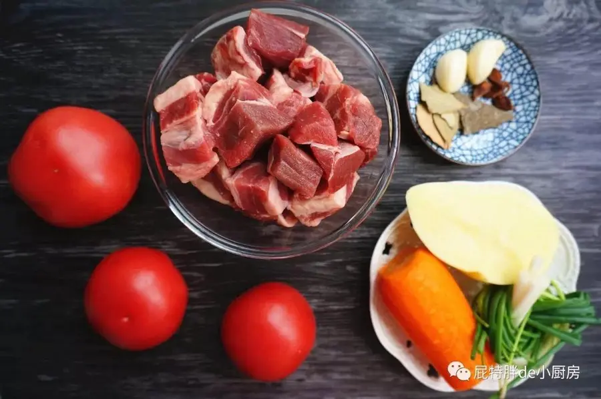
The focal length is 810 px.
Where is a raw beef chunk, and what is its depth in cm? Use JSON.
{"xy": [248, 130], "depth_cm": 48.0}
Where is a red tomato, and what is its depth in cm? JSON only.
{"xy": [75, 167], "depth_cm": 52.1}
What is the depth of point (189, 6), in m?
0.576
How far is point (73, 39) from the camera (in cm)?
57.3
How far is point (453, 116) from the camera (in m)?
0.580
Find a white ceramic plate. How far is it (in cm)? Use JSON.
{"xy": [469, 287], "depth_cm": 59.3}
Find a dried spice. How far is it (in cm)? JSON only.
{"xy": [480, 115], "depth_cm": 58.6}
